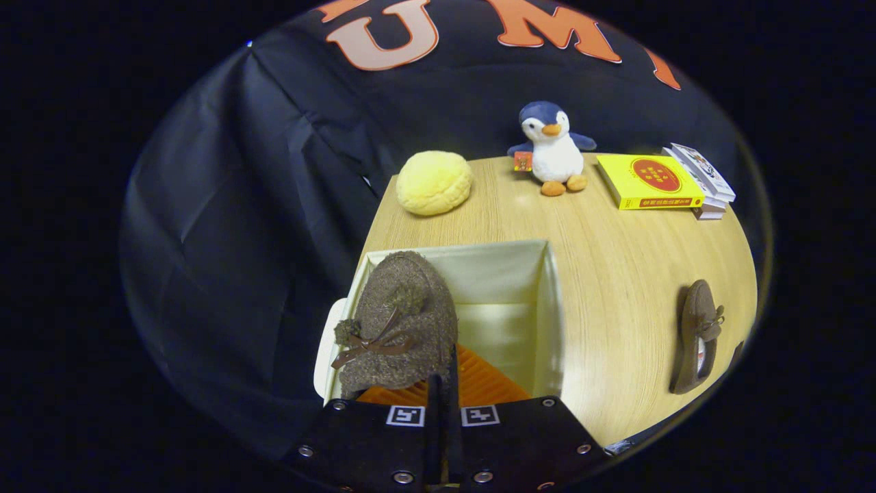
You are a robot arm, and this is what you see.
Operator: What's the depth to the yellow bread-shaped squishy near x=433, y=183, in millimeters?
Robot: about 399 millimeters
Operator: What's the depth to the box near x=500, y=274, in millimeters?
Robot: about 236 millimeters
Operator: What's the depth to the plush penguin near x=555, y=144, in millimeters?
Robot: about 351 millimeters
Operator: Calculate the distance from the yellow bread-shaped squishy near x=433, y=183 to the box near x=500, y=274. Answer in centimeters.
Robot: about 25.4 centimeters
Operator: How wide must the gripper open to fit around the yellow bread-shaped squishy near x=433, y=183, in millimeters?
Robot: about 148 millimeters
